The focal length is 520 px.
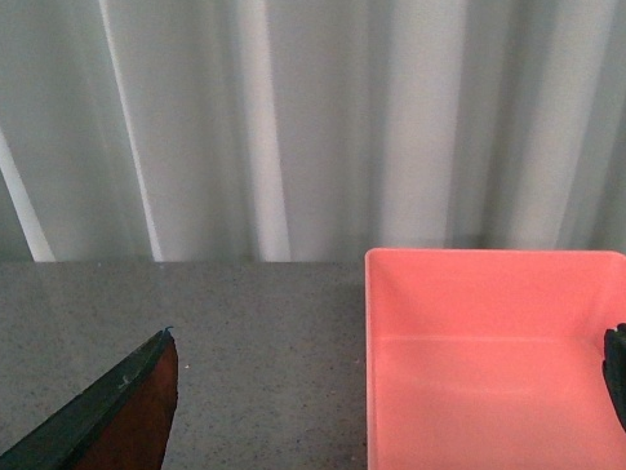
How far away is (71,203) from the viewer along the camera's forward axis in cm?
67.0

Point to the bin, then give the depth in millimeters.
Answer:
(505, 389), 469 millimeters

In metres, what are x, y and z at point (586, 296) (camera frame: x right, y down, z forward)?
(0.270, 0.061, 0.494)

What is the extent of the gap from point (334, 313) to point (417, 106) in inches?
9.70

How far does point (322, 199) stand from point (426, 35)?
23.1 centimetres

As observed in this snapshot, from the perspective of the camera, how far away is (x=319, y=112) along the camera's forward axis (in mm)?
584

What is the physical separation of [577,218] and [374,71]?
32.2 cm

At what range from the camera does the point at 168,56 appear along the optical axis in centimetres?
56.2

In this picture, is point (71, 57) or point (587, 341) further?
point (71, 57)

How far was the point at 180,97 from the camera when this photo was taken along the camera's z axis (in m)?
0.59

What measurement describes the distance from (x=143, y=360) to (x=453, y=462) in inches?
15.09

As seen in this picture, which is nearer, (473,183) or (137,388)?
(137,388)

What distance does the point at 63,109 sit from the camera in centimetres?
61.2

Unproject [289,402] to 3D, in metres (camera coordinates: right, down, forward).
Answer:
(-0.021, 0.153, 0.473)

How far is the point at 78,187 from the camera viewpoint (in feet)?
2.18

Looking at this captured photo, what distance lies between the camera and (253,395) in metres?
0.48

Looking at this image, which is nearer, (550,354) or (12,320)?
(550,354)

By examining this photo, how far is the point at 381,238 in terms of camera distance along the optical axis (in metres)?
0.67
